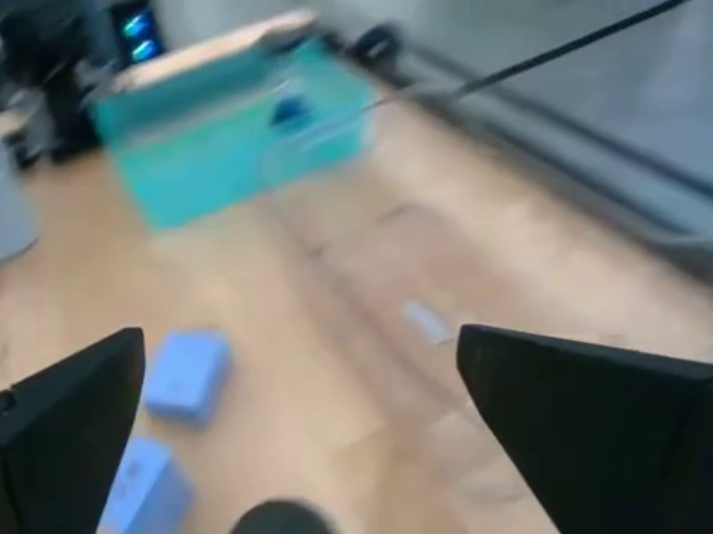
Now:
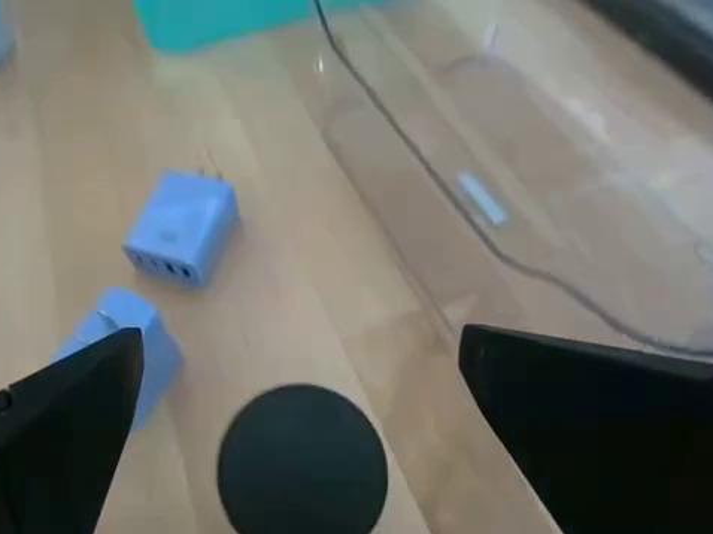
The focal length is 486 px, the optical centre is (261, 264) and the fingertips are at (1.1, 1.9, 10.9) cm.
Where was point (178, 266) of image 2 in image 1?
[185, 412]
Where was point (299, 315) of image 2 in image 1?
[286, 440]
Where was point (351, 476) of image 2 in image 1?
out of view
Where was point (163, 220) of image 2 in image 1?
[169, 374]
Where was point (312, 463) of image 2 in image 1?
out of view
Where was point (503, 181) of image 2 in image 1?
[441, 304]
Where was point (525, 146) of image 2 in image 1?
[456, 274]
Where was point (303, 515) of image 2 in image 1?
out of view
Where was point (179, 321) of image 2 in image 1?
[188, 458]
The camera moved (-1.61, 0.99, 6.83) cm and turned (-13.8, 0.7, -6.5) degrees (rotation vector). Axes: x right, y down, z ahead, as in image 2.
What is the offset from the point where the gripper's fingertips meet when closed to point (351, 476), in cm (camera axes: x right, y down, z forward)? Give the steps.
Same point in image 1: out of view, so can't triangulate
Depth ≈ 12.9 cm
Right of the camera = (x - centre x) × depth / focal length = (351 - 261) × 12.9 / 486 = 2.4 cm
Down from the camera = (y - centre y) × depth / focal length = (476 - 264) × 12.9 / 486 = 5.6 cm
Offset = (right, down, depth) - fingertips = (2.4, 5.6, 12.9) - (1.1, 1.9, 10.9) = (1.3, 3.7, 2.0) cm
Between the fingers? no
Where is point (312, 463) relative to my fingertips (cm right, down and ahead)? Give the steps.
Same point in image 1: out of view, so can't triangulate
Depth ≈ 13.1 cm
Right of the camera = (x - centre x) × depth / focal length = (312 - 261) × 13.1 / 486 = 1.4 cm
Down from the camera = (y - centre y) × depth / focal length = (463 - 264) × 13.1 / 486 = 5.4 cm
Offset = (right, down, depth) - fingertips = (1.4, 5.4, 13.1) - (1.1, 1.9, 10.9) = (0.3, 3.5, 2.2) cm
Between the fingers? no
